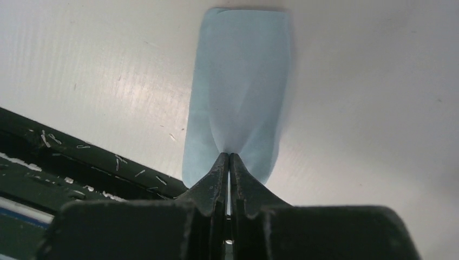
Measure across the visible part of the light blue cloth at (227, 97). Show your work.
Actual size ≈ 6.1 cm
Endpoints: (191, 93), (281, 105)
Apparent size = √((281 - 191)² + (105 - 93)²) = 91 px
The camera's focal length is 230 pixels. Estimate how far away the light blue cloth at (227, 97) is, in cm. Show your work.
Distance = focal length × actual size / apparent size = 230 × 6.1 / 91 = 15.4 cm
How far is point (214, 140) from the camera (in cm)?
17.0
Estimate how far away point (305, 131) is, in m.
0.17
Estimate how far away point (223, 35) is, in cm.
14.4
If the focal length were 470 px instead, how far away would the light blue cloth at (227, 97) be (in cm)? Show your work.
Distance = focal length × actual size / apparent size = 470 × 6.1 / 91 = 31.5 cm
